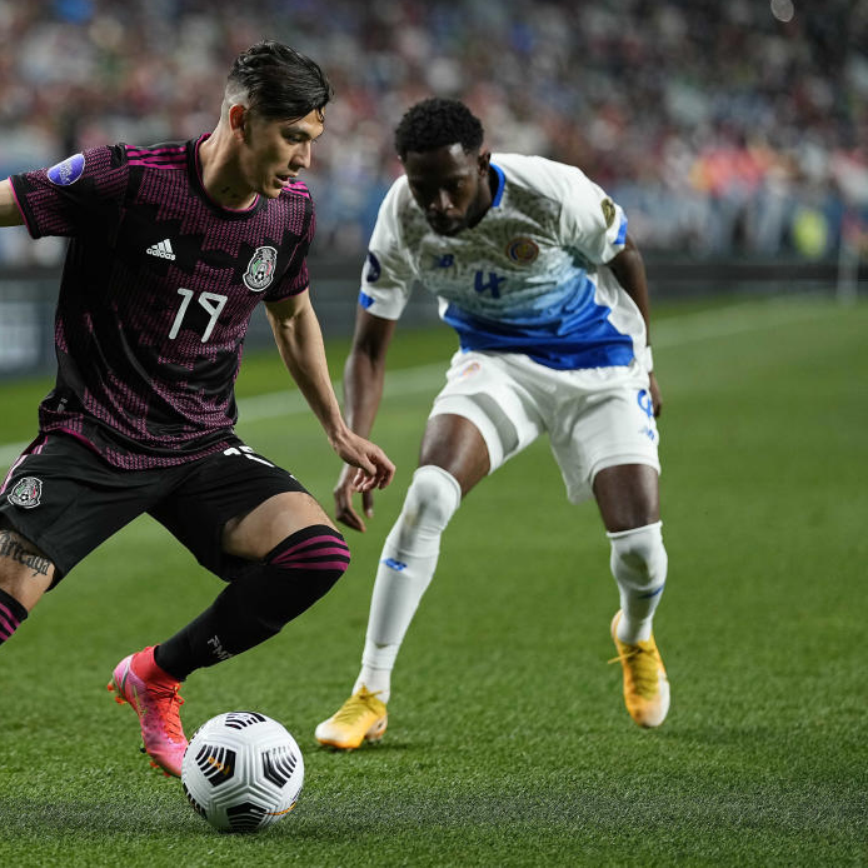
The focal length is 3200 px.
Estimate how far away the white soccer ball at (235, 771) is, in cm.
790.2
